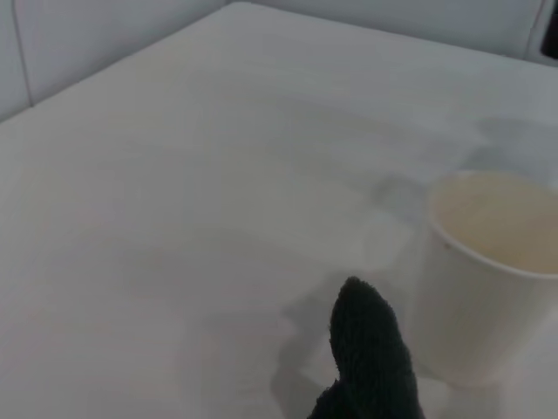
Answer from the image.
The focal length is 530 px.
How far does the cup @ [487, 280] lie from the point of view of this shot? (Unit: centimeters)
~20.3 cm

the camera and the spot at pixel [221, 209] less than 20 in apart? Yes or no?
yes

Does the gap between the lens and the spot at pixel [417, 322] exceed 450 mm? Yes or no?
no

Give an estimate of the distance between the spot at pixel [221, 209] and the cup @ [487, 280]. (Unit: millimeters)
~185 mm

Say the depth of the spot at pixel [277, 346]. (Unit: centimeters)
~26.1 cm

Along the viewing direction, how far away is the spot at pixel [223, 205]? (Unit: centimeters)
~35.0 cm

